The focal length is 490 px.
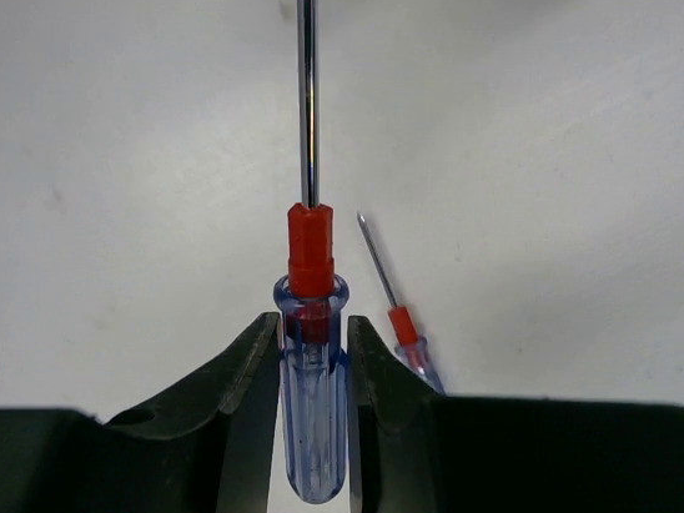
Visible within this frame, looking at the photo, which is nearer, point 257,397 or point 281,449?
point 257,397

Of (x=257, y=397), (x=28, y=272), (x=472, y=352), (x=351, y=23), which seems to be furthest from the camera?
(x=28, y=272)

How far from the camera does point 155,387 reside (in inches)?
12.46

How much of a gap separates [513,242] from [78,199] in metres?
0.27

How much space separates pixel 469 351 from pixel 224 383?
0.751 feet

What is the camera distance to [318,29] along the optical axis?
274 mm

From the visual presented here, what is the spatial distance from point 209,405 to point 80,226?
0.27m

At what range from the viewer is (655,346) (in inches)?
11.12

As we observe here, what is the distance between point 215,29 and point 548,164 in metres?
0.20

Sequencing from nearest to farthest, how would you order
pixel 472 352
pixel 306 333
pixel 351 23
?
pixel 306 333 < pixel 351 23 < pixel 472 352

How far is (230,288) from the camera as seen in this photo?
30.1cm

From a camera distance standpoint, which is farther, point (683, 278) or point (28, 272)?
point (28, 272)

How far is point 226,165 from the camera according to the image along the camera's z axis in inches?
11.44

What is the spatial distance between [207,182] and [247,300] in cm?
7.5

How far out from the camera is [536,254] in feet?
0.92

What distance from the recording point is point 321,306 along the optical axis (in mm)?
130

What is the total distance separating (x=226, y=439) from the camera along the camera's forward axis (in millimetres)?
73

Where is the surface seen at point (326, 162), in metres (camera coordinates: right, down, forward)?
(-0.009, -0.054, 0.285)

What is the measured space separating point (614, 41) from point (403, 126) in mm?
118

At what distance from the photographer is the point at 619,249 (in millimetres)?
277

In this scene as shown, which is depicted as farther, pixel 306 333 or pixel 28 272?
pixel 28 272

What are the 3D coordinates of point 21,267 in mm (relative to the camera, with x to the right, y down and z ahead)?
(-211, 7, 313)

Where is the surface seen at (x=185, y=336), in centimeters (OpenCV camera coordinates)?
(-10.1, 5.1, 30.9)
